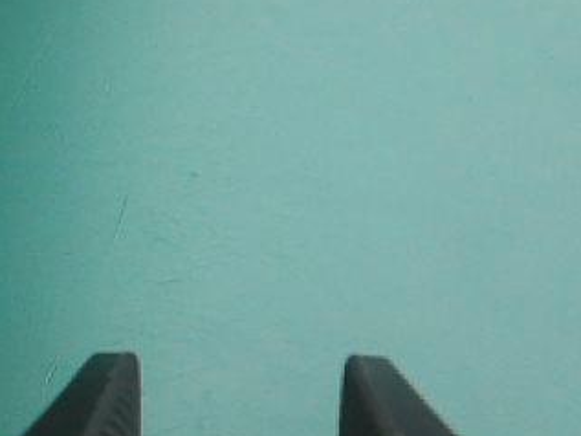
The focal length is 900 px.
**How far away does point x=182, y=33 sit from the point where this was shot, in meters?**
0.470

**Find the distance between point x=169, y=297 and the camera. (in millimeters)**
425

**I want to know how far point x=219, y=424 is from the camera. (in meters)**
0.408

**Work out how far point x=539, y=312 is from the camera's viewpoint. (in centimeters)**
43.0

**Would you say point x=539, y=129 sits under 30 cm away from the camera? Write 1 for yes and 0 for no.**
0

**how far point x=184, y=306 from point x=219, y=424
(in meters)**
0.056

